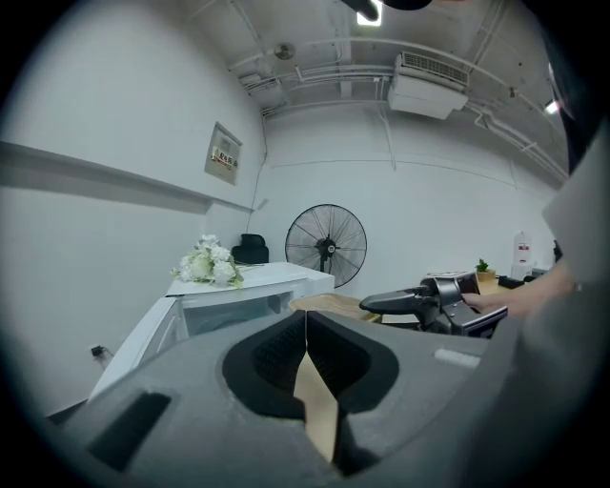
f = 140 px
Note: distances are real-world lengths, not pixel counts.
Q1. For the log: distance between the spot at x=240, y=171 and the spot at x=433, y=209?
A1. 2.41 metres

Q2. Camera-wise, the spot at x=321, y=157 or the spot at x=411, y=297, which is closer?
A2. The spot at x=411, y=297

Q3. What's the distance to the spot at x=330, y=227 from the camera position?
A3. 1.31 metres

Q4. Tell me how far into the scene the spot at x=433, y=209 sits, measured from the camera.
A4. 1.45 metres

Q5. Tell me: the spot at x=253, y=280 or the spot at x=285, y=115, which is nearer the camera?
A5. The spot at x=253, y=280

